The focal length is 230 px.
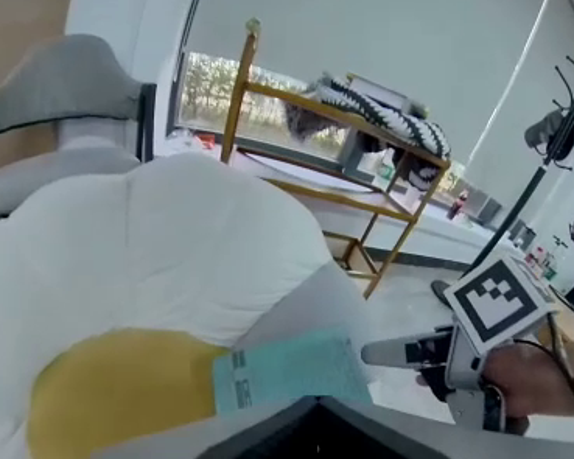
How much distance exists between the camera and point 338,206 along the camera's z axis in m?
1.139

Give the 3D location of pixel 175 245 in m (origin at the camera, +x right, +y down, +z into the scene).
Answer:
(-0.228, 0.025, 0.464)

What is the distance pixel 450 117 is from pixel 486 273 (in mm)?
1491

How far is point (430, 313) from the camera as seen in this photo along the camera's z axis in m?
1.164

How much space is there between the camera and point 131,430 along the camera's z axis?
26.0 cm

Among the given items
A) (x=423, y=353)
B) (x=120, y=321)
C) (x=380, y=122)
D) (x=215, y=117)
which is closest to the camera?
(x=423, y=353)

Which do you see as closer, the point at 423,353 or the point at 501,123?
the point at 423,353

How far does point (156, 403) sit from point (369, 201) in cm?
78.5

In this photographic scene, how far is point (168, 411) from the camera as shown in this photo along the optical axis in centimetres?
30.8

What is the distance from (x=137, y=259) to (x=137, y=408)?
0.281 meters

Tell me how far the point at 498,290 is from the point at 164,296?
542mm

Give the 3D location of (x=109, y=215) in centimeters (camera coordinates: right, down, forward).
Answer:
(-34.4, -4.2, 41.7)

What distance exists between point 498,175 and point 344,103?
1759mm

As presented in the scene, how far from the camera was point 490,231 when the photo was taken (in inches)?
73.36

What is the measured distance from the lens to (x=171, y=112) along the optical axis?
100.4 cm

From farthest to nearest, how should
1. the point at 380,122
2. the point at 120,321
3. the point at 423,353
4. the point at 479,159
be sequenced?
the point at 479,159
the point at 380,122
the point at 120,321
the point at 423,353

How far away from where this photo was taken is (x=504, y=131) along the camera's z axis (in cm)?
127.4

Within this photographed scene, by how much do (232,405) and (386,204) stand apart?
0.775 metres

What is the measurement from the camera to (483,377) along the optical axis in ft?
0.425

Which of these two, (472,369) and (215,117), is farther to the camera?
(215,117)

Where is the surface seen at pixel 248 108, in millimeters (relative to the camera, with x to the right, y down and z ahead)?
(-189, -581, 1111)

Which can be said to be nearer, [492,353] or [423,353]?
[492,353]

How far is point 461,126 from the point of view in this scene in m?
1.229
